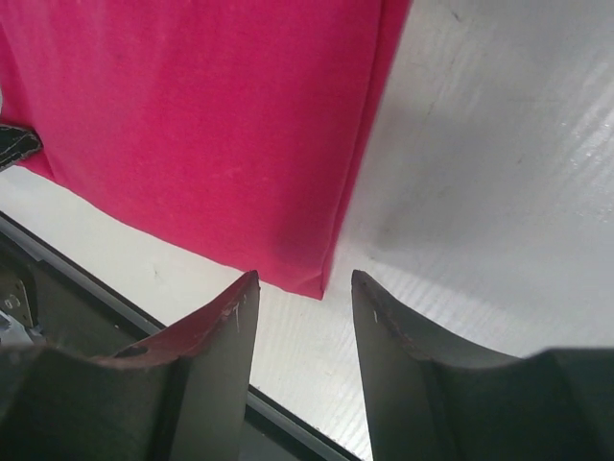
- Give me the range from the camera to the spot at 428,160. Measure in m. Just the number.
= 0.134
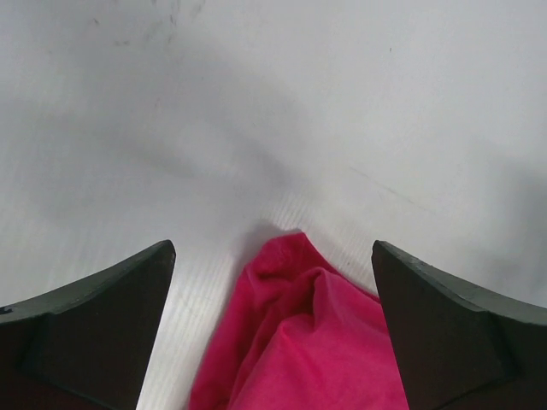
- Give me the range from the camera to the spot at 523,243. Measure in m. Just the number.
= 0.273
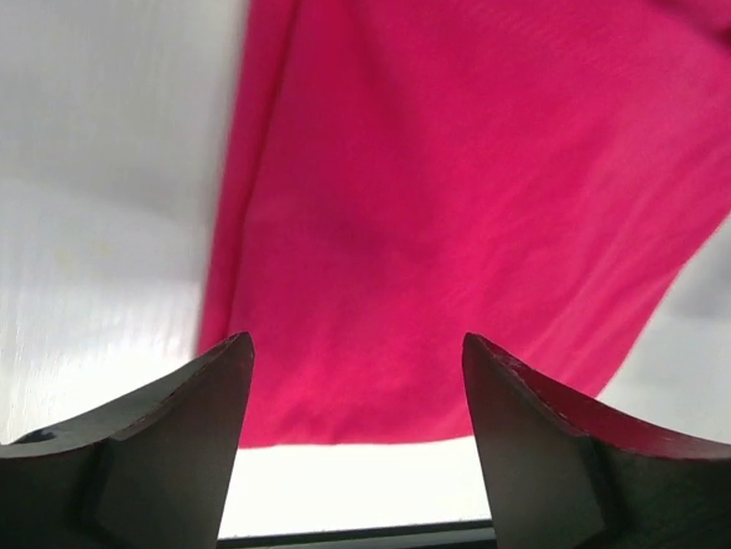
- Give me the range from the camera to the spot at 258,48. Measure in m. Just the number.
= 0.130
